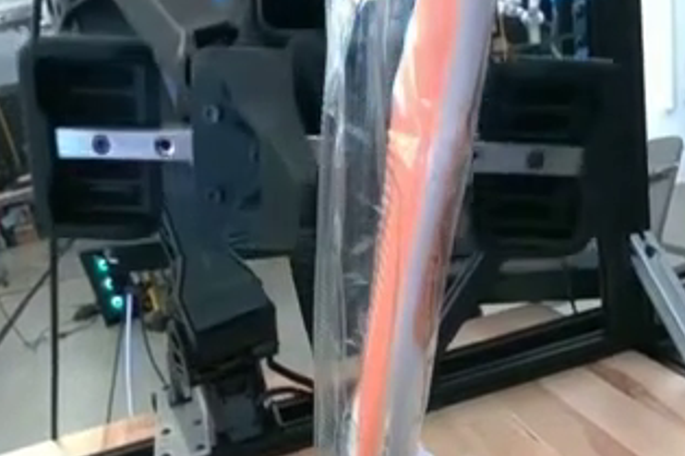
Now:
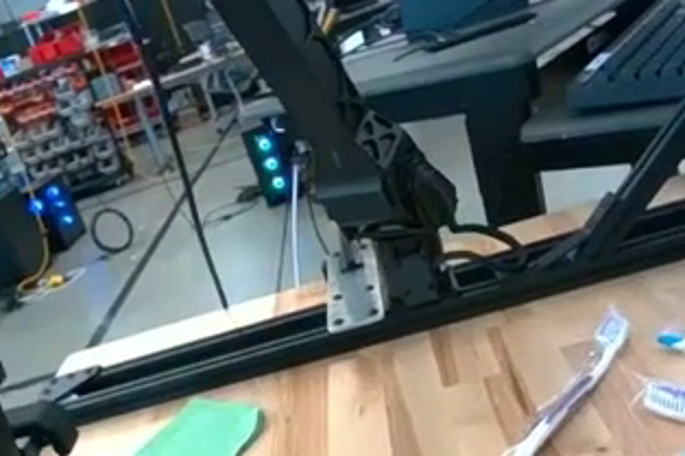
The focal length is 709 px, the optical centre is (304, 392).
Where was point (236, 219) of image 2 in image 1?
[72, 337]
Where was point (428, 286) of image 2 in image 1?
[252, 423]
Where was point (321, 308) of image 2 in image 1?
[148, 443]
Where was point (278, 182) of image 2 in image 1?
[116, 301]
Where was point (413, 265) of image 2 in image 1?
[238, 403]
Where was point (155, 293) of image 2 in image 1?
out of view
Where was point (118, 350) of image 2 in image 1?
out of view
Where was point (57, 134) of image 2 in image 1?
out of view
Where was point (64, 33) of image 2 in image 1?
out of view
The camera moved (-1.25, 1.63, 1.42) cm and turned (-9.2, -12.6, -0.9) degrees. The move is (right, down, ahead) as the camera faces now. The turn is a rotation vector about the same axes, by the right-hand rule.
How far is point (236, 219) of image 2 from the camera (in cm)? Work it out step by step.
In image 1: (72, 337)
Lens distortion: small
With the camera's turn undone = (72, 337) rotated by (9.2, 12.6, 0.9) degrees = (234, 222)
Parallax in y = 222 − 219 = 3 px, too small to triangulate
Depth by eye ≈ 427.6 cm
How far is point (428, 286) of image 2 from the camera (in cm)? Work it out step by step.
In image 1: (252, 423)
Lens distortion: small
With the camera's turn undone = (252, 423) rotated by (9.2, 12.6, 0.9) degrees = (410, 308)
Parallax in y = 308 − 286 = 22 px
Pixels from centre = 308 − 392 = -84 px
Depth = (focal length × move down − pixels from centre × move ahead) / parallax = (709 × 1.63 − (-84) × 1.42) / 22 = (1155.67 − (-119.28)) / 22 = 1274.95 / 22 = 58.0 cm
